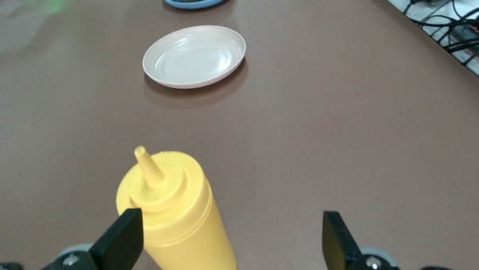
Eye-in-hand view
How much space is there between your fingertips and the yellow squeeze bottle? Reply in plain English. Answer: Estimated at 6.5 centimetres.
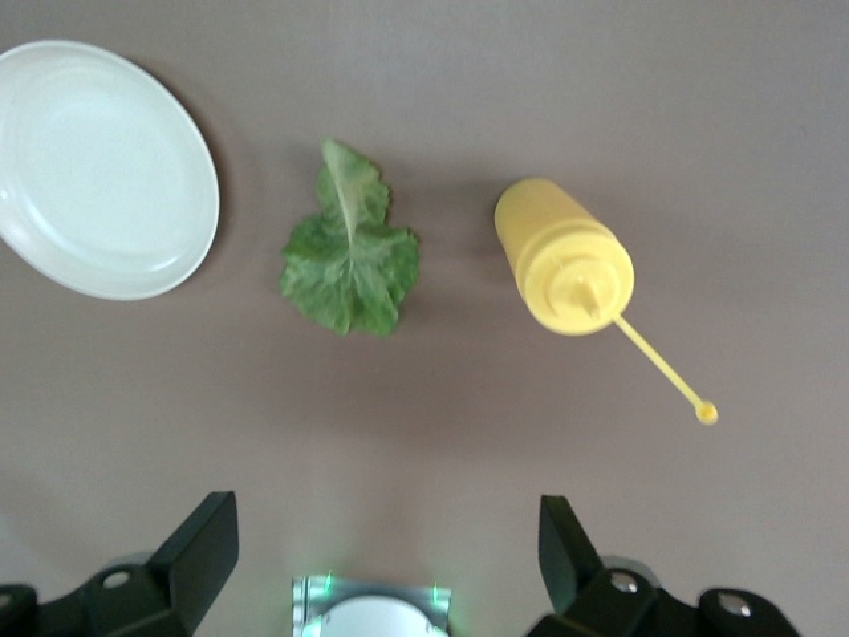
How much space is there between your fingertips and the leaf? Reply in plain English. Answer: Estimated at 30.0 centimetres.
